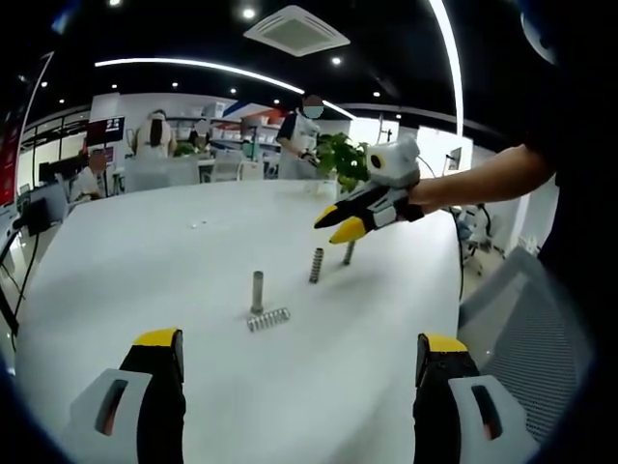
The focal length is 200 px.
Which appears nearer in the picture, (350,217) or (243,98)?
(350,217)

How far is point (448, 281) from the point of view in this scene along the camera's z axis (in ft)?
1.225

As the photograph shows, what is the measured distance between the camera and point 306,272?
1.150ft

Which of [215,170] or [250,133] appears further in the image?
[250,133]

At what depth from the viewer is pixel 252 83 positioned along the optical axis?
385.9 centimetres

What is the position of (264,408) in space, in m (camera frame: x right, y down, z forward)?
(-0.036, 0.145, 0.129)

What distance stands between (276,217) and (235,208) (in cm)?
15.4

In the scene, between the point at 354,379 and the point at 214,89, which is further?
the point at 214,89

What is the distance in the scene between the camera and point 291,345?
20.3 cm

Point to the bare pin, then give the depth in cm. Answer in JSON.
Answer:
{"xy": [257, 290], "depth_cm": 22.7}

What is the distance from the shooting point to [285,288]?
29.9 centimetres

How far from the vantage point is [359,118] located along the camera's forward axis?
4713mm

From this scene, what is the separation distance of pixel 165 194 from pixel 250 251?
2.117 feet

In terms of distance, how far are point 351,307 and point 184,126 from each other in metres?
4.902

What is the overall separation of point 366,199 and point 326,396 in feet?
0.892

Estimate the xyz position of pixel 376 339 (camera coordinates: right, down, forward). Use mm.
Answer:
(87, 124, 222)

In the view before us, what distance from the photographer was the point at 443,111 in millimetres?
3233

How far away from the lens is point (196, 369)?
0.148m
